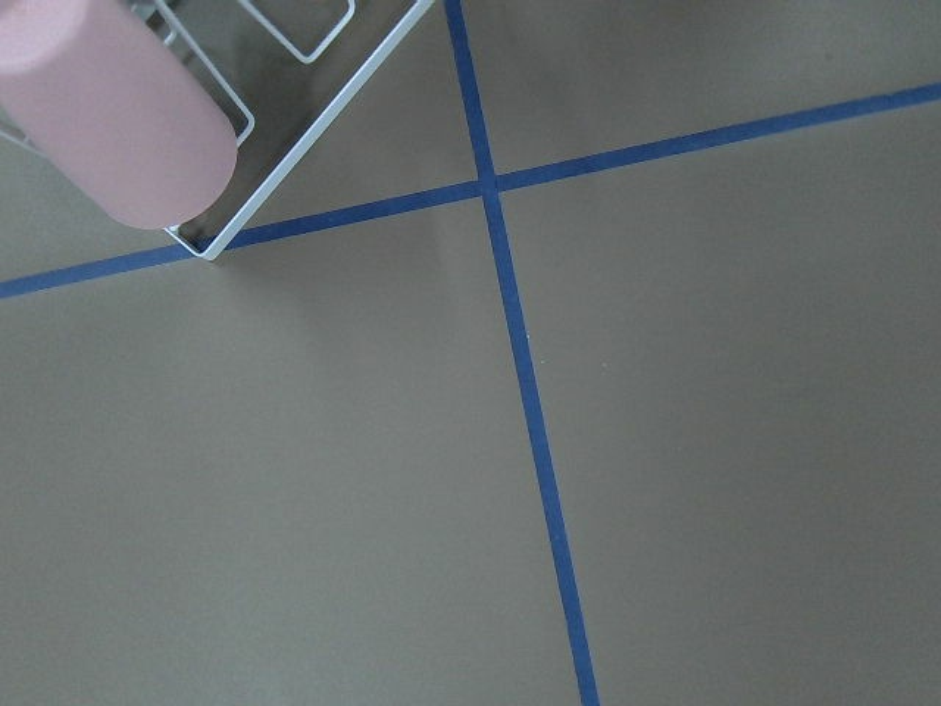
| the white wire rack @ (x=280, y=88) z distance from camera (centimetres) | 40.5 |
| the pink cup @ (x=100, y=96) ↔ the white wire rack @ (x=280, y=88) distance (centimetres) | 14.6 |
